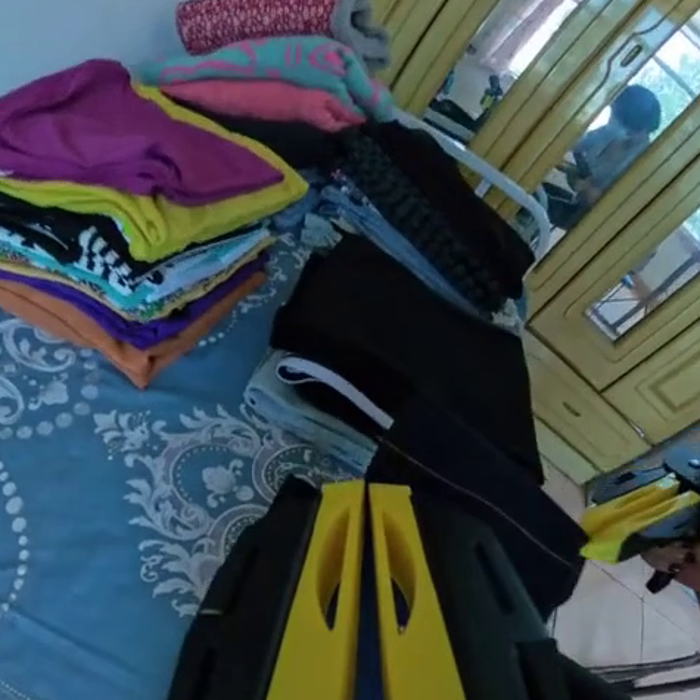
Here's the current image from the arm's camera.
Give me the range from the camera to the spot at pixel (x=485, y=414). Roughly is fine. Around 76cm.
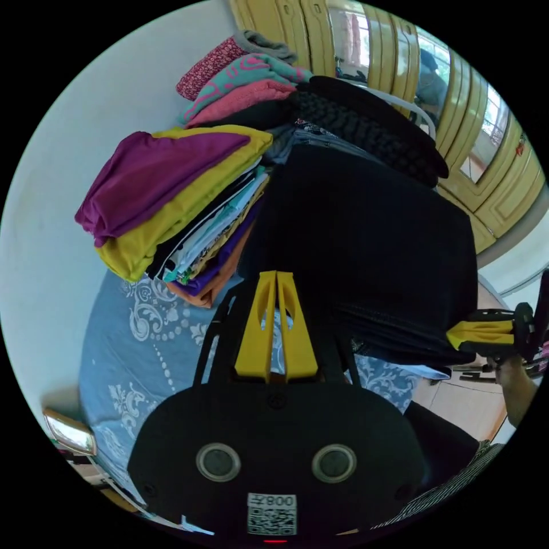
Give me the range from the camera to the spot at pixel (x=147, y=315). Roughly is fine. Around 51cm.
